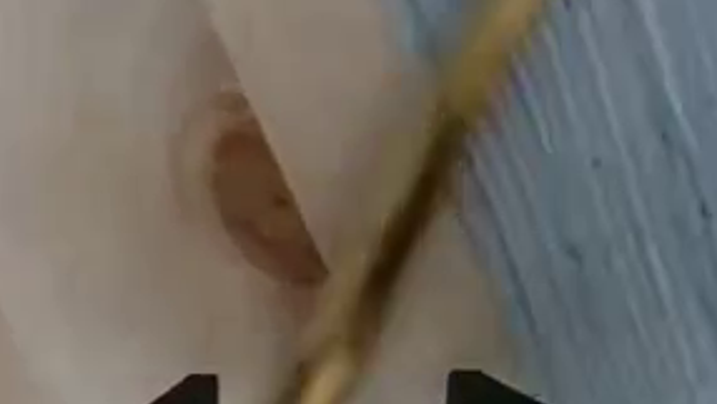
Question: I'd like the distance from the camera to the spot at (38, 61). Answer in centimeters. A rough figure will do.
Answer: 10 cm

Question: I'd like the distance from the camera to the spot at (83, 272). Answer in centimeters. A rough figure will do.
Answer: 10 cm

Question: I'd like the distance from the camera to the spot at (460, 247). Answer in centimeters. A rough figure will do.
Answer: 10 cm

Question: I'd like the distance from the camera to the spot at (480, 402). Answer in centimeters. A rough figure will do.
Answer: 9 cm

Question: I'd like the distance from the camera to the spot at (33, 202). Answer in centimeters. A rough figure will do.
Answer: 10 cm

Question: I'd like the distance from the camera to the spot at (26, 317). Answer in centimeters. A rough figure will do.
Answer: 10 cm

